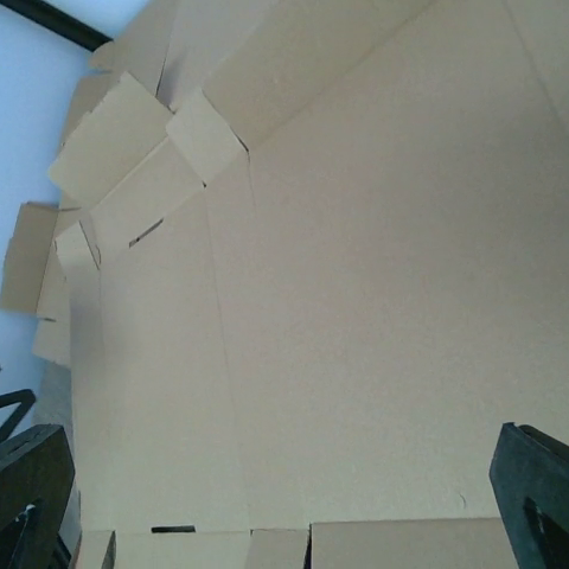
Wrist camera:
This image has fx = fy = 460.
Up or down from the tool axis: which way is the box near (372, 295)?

Down.

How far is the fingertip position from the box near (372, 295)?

0.181 m.

